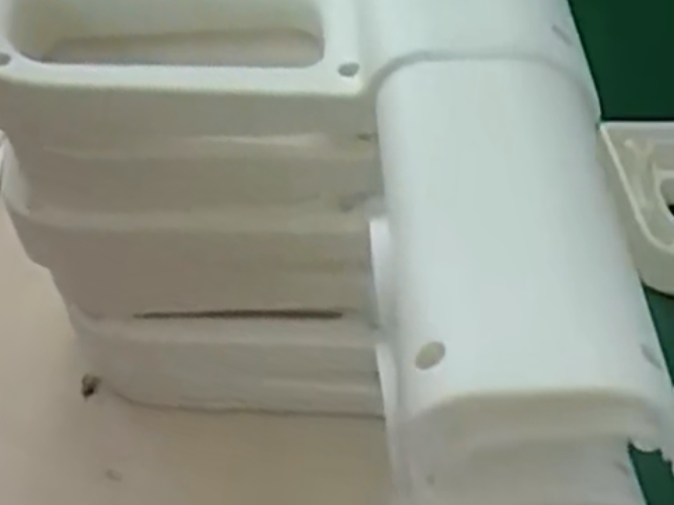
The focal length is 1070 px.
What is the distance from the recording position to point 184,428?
1.381 ft

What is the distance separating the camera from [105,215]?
346 millimetres

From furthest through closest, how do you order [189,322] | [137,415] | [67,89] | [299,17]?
[137,415], [189,322], [299,17], [67,89]

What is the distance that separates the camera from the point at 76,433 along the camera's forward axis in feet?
1.376

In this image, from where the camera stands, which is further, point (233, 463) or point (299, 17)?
point (233, 463)

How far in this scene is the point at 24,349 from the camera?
0.456m

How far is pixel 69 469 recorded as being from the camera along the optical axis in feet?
1.335

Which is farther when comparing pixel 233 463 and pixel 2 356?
pixel 2 356

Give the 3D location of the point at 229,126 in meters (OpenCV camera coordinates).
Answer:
(-0.032, -0.037, 0.316)

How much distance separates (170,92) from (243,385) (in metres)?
0.142

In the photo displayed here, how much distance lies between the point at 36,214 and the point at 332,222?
96 millimetres

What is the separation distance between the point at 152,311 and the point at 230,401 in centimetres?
5.8

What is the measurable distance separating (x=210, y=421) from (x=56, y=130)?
0.502 ft

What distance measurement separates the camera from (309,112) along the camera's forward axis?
31.0cm

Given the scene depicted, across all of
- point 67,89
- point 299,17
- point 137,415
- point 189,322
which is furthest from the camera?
point 137,415

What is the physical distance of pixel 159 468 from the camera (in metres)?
0.410

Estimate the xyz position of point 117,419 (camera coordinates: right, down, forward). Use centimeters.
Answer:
(-8.7, 6.6, 42.5)

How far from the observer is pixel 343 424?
416 mm

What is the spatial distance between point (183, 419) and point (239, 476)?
3.6 centimetres

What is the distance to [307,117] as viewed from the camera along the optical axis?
31.2 cm

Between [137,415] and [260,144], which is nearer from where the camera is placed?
[260,144]

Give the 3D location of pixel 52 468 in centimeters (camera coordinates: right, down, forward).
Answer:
(-10.9, 8.2, 40.6)
